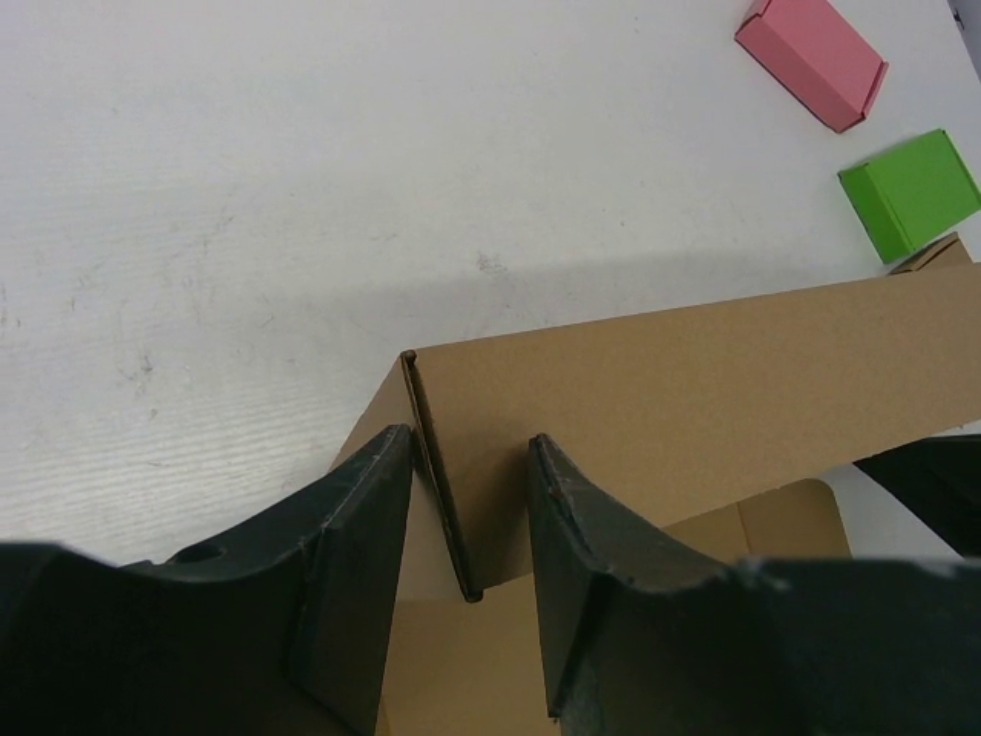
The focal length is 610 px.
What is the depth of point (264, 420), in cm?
30.3
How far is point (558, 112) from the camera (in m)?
0.41
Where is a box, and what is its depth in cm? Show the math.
Position in the image: (914, 190)
Edges: (891, 149), (934, 236)
Span in the image = √((934 - 891)² + (236 - 149)²) = 97 px
True span ≈ 8.3 cm
Distance = focal length · true span / span in the image = 610 · 8.3 / 97 = 52.2 cm
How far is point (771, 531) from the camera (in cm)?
40.2
